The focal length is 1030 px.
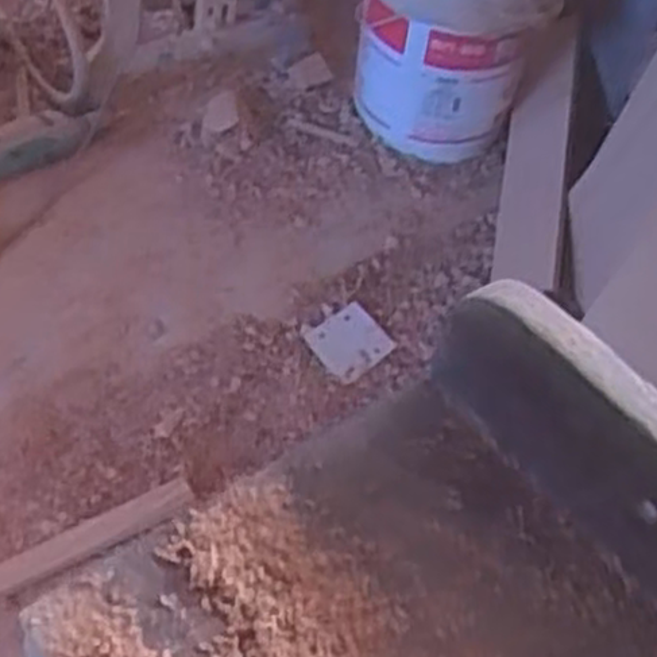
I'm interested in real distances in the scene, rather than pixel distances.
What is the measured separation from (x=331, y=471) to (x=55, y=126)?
1377mm

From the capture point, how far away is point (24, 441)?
1.38 metres

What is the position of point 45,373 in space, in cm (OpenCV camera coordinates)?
(-39.7, 6.2, 142.2)

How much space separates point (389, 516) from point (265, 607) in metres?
0.07

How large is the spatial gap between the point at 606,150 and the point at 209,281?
2.066 ft

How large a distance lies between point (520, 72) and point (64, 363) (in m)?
0.87

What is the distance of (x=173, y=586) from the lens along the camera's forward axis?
0.41m

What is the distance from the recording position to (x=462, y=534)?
17.45 inches

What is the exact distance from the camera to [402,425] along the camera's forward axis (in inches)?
18.72

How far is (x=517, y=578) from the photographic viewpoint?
0.43m

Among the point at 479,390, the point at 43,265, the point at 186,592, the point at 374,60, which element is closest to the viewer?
the point at 186,592

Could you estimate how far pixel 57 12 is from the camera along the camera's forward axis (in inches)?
72.98

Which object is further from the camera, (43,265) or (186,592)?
(43,265)

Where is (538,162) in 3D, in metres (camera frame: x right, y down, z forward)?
(0.367, -0.290, 1.802)

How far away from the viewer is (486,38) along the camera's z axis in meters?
1.55

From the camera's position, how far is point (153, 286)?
155.3 centimetres

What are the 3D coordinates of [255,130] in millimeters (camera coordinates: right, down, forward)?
(-127, -347, 1785)

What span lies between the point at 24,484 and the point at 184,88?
0.83 meters

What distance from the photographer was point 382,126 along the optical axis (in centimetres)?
180.6

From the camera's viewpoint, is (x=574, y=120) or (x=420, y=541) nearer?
(x=420, y=541)

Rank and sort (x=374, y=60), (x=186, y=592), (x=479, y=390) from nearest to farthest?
(x=186, y=592), (x=479, y=390), (x=374, y=60)

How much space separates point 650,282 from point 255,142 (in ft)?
2.59

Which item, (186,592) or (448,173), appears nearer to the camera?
(186,592)
